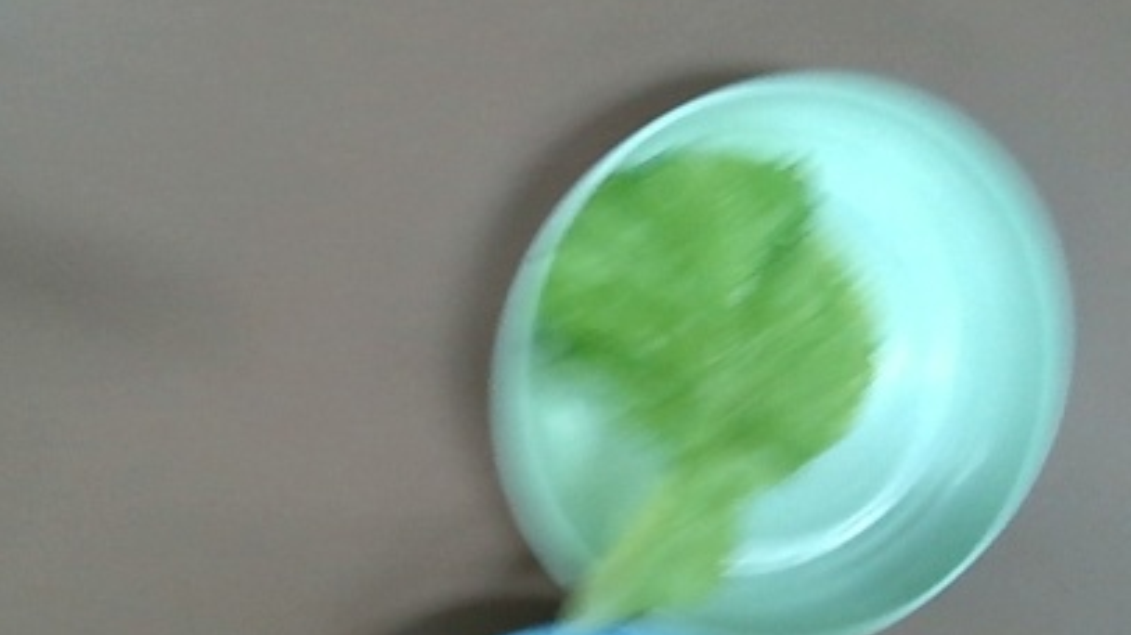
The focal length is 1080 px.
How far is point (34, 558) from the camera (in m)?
0.358
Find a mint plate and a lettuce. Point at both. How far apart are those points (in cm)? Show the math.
Mint plate: at (976, 279), depth ≈ 37.7 cm
Lettuce: at (708, 321), depth ≈ 35.3 cm
Offset across the image ≈ 10.0 cm
Depth offset = 37.7 - 35.3 = 2.4 cm
Straight-line distance = sqrt(offset across the image^2 + depth offset^2) = sqrt(10.0^2 + 2.4^2) = 10.3 cm
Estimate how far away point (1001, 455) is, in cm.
38.2
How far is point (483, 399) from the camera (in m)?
0.372
